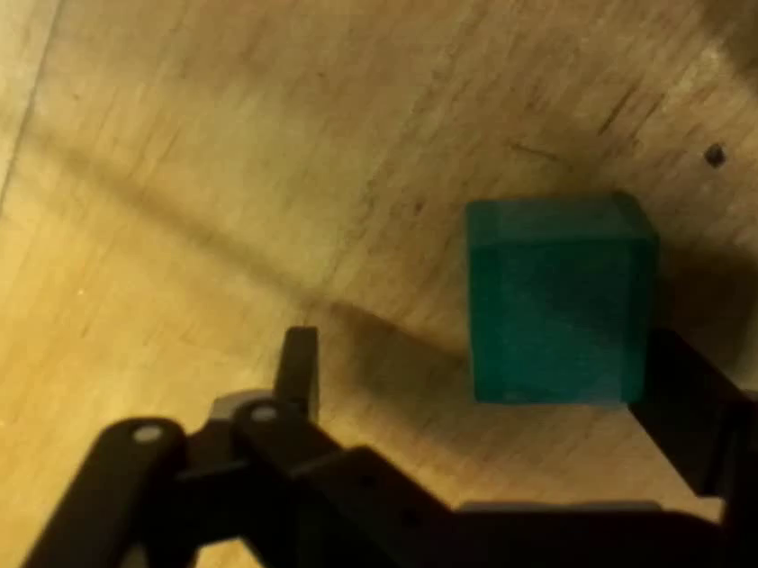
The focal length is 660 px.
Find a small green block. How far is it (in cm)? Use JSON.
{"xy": [560, 253], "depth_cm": 15.0}
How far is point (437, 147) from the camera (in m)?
0.184
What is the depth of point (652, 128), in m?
0.174
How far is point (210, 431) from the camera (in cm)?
11.9
